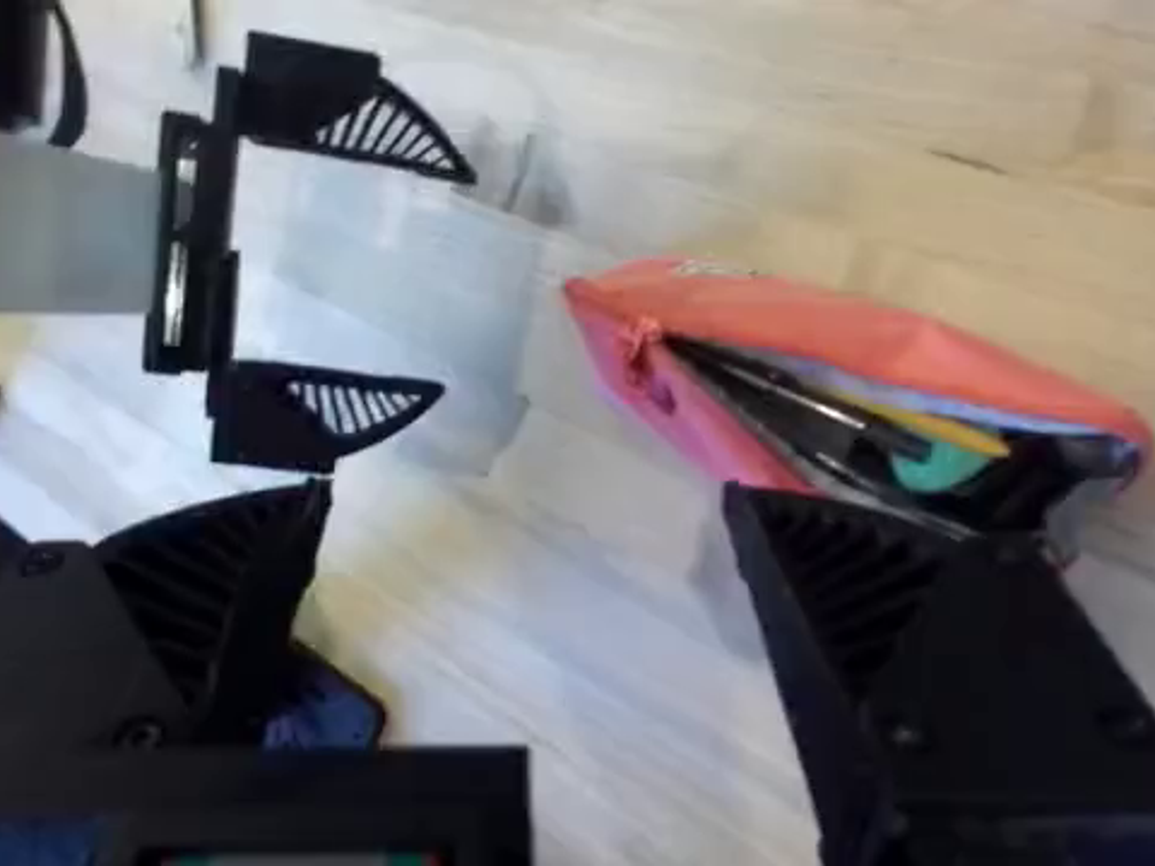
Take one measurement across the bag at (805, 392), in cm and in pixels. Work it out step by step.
True size: about 21.4 cm
Opposite edges: (585, 340), (1135, 471)
Size in pixels = sqrt((1135 - 585)^2 + (471 - 340)^2) = 565 px
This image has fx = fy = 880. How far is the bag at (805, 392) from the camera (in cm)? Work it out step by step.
Distance = focal length * true size / size in pixels = 880 * 21.4 / 565 = 33.3 cm
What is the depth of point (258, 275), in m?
0.578
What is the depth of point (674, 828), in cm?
42.9
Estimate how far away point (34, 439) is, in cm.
68.0
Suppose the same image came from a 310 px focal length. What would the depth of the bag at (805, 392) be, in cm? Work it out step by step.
Distance = focal length * true size / size in pixels = 310 * 21.4 / 565 = 11.7 cm
